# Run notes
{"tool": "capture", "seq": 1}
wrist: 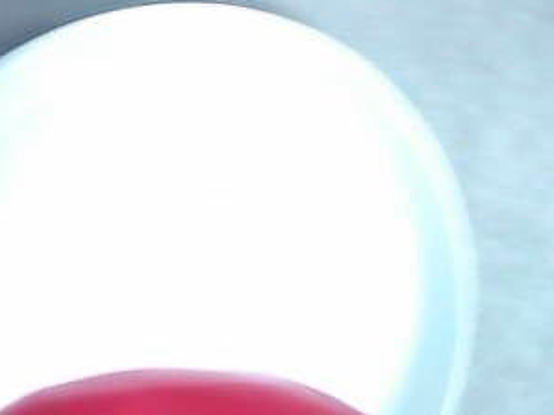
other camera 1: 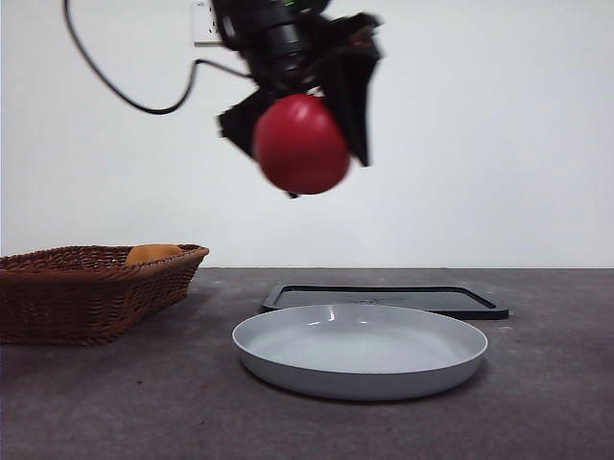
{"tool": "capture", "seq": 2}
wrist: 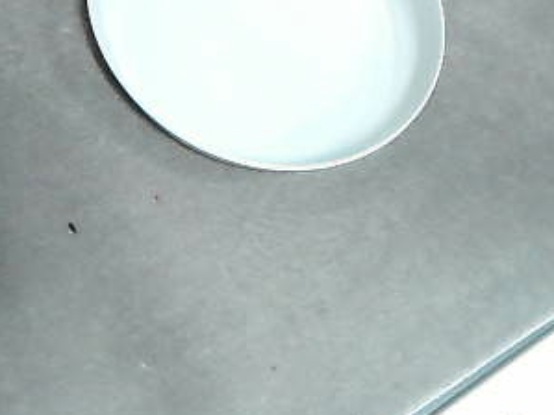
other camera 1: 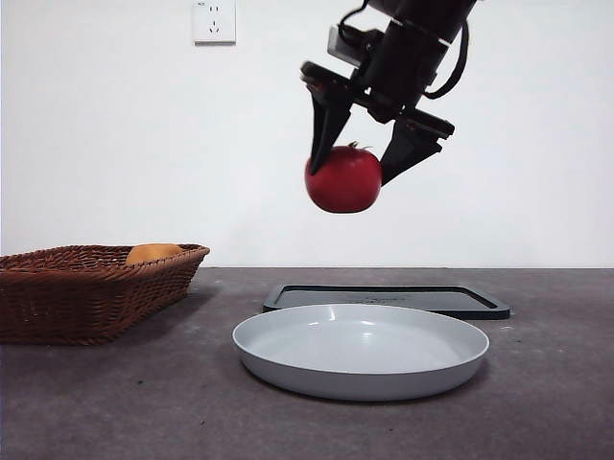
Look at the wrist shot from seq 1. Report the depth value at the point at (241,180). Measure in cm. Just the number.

26.2

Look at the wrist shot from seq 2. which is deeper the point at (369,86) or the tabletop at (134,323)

point at (369,86)

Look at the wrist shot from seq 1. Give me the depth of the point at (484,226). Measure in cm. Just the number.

30.0

